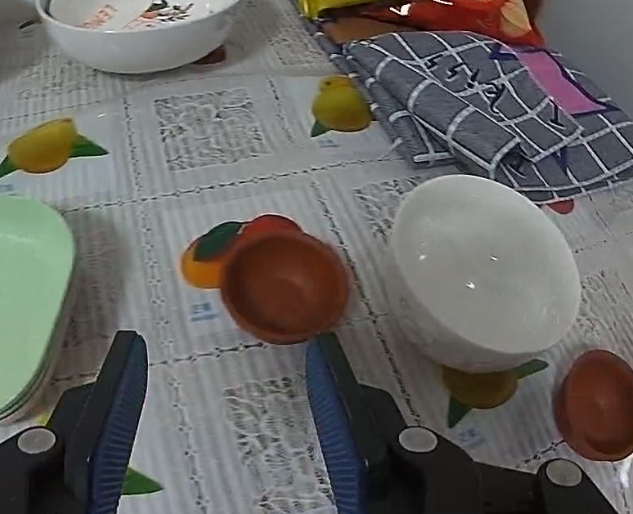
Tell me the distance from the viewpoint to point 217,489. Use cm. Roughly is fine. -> The camera is 23 cm from point 217,489.
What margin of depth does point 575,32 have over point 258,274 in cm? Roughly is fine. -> About 30 cm.
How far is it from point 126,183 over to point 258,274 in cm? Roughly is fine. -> roughly 12 cm
